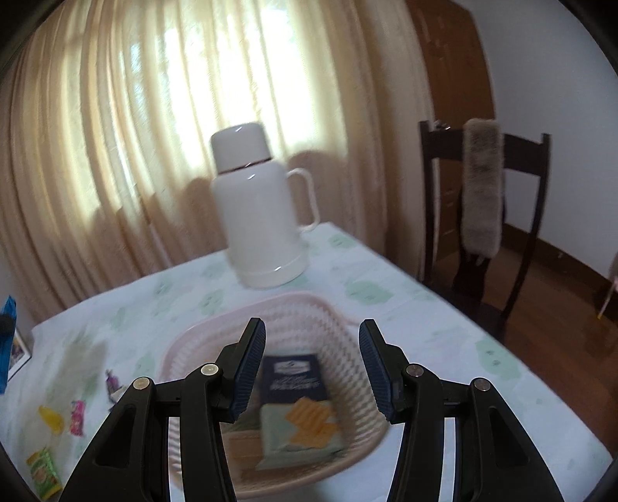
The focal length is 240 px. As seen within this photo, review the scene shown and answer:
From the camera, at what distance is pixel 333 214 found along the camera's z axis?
3.400 feet

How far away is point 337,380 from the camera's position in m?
0.175

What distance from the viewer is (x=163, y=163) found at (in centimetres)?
66.2

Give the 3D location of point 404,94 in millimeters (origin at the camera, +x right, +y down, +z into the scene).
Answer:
(410, -680, 815)

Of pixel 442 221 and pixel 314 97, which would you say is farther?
pixel 442 221

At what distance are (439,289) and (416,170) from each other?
539mm

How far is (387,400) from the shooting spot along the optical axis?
0.067 metres

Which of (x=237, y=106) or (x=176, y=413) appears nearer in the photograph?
(x=176, y=413)

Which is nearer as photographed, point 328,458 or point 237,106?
point 328,458

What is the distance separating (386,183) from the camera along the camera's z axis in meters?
1.089

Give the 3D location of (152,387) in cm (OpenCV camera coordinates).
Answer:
(-5.5, 4.7, 6.0)

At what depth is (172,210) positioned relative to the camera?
713 mm

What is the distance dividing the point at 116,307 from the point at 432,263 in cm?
92.7

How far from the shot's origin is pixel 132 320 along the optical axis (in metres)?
0.333

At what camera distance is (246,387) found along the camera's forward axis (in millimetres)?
79

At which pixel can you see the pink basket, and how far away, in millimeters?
(341,328), 177 millimeters

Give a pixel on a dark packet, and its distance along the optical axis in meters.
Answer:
(294,377), 0.180 meters

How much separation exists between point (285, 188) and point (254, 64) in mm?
684

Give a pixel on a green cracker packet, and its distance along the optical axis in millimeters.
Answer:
(300,429), 128 millimeters

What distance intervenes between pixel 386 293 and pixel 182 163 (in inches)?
32.35
